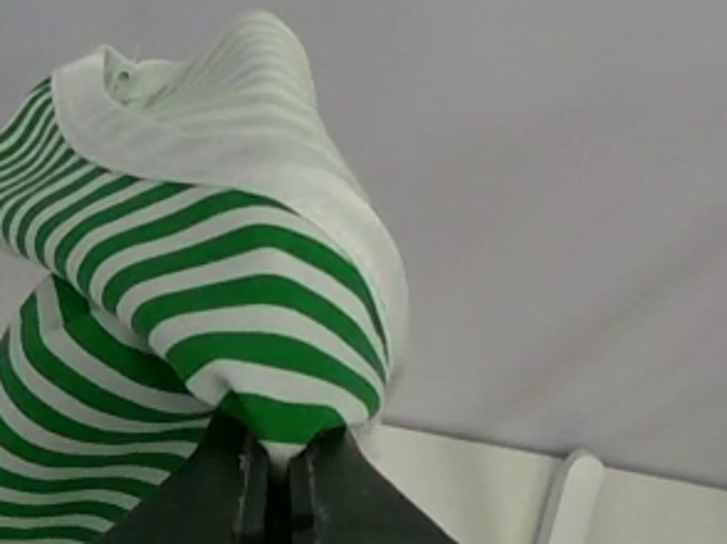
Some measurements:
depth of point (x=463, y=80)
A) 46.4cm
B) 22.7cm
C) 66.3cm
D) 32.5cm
A)
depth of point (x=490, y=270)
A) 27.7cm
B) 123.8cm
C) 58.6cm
C)
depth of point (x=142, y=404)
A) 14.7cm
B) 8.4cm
A)
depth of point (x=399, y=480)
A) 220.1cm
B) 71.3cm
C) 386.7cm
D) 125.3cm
B)
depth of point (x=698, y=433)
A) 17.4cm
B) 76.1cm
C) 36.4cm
B)
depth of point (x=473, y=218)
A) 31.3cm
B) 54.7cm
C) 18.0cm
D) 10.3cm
B)
